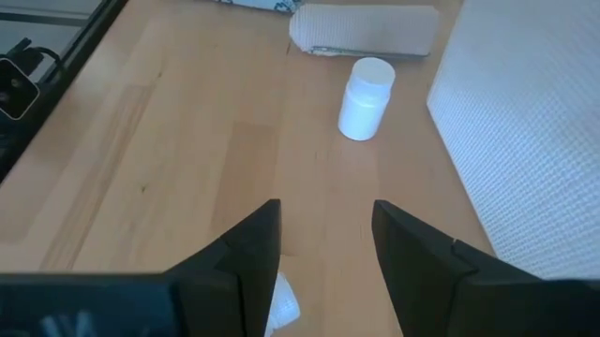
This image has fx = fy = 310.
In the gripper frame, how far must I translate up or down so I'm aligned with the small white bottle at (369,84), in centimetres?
3.3 cm up.

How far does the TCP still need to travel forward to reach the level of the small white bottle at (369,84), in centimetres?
15.7 cm.

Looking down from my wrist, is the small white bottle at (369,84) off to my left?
No.

